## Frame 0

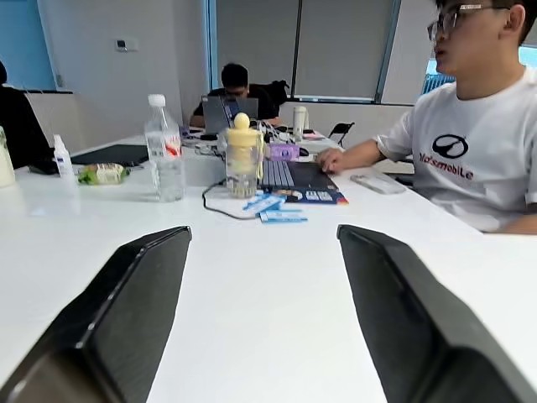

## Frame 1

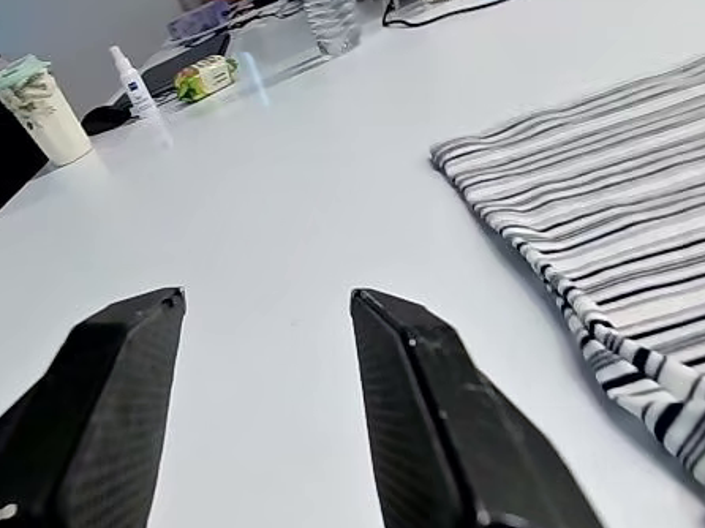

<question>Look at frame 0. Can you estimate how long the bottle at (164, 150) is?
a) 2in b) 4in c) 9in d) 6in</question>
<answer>c)</answer>
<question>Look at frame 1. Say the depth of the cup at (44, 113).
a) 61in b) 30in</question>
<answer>b)</answer>
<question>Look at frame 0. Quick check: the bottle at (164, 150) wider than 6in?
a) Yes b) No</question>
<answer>b)</answer>
